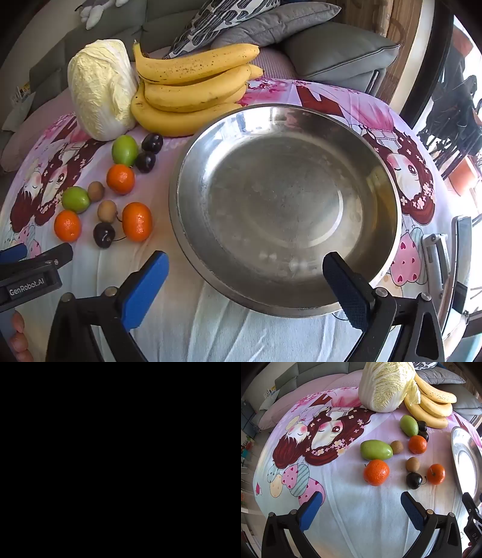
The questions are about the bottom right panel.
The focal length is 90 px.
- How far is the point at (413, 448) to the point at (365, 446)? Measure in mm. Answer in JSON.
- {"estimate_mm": 89}
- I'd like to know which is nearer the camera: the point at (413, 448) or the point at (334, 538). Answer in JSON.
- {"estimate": "point at (334, 538)"}
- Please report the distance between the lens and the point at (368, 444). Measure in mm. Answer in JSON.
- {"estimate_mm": 146}
